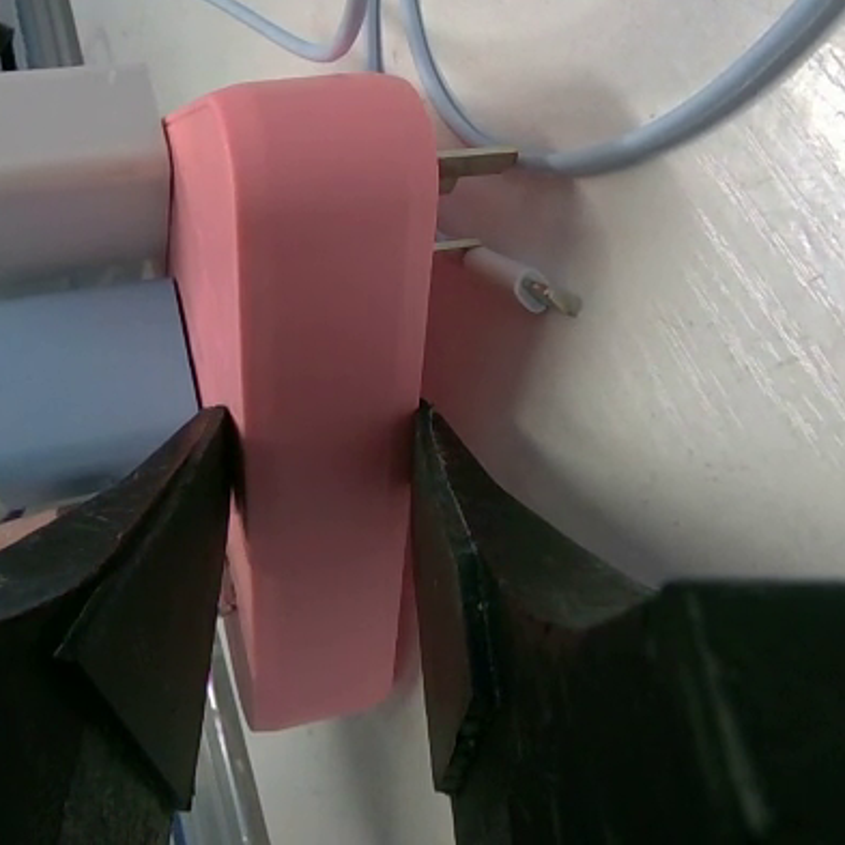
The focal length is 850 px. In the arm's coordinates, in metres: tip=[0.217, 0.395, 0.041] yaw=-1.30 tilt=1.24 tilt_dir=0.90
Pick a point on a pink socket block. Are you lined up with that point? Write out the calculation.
Pink socket block: at (306, 177)
Going straight down, the gripper lands at: (450, 419)
Gap right in the image ≈ 0.030 m, ignoring height (the point only appears left of the landing spot because of the viewpoint)
Gap up in the image ≈ 0.038 m
Image right, in the arm's axes = (cos(yaw), sin(yaw)) = (cos(-1.30), sin(-1.30)) = (0.267, -0.964)
Image up, in the arm's axes = (-sin(yaw), cos(yaw)) = (0.964, 0.267)
Move = gap right × image right + gap up × image up = 0.030 × (0.267, -0.964) + 0.038 × (0.964, 0.267) = (0.045, -0.019) m
Target = tip + move = (0.217, 0.395) + (0.045, -0.019) = (0.262, 0.376) m
Length of the move = √(0.045² + (-0.019)²) = 0.049 m
Lined up (within 0.02 m)? 0.049 ≥ 0.02, so no
